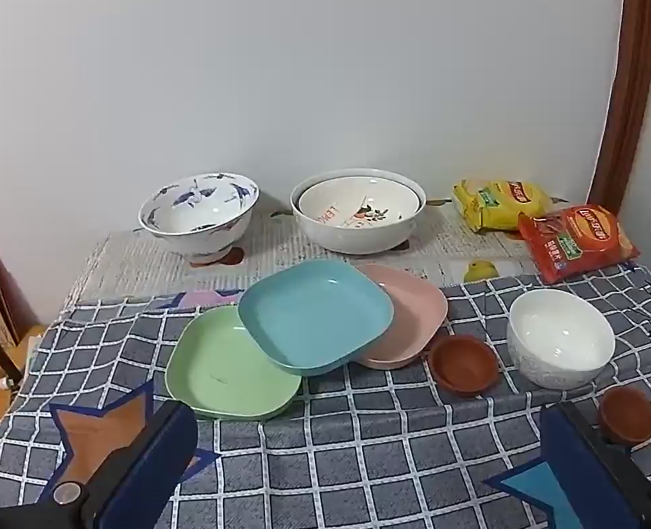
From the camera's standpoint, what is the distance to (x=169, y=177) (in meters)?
0.647

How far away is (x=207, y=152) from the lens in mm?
633

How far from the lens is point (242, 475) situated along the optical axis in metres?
0.314

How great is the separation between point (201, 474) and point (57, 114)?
0.602 m

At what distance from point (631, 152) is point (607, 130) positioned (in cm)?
6.8

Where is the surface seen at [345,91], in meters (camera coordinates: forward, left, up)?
(0.606, -0.026, 0.271)

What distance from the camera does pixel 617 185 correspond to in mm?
680

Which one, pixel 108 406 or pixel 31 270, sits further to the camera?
pixel 31 270

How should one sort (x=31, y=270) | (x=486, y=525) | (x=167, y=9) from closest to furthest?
1. (x=486, y=525)
2. (x=167, y=9)
3. (x=31, y=270)

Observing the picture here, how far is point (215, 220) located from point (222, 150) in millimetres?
114

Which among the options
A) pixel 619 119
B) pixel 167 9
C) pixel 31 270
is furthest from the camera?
pixel 31 270

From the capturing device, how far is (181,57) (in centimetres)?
54.5

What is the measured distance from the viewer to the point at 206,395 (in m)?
0.395

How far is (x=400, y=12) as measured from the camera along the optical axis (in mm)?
539

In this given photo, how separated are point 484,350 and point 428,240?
0.829 feet

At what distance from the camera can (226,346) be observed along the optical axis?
44.4 cm

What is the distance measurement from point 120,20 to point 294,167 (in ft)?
1.263

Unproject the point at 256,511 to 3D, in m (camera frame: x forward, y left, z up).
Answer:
(0.286, 0.060, -0.197)

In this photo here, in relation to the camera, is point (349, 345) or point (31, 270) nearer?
point (349, 345)

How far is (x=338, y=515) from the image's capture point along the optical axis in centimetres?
28.6

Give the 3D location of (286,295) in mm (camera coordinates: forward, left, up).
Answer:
(455, 44, -34)

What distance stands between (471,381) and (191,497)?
0.945ft
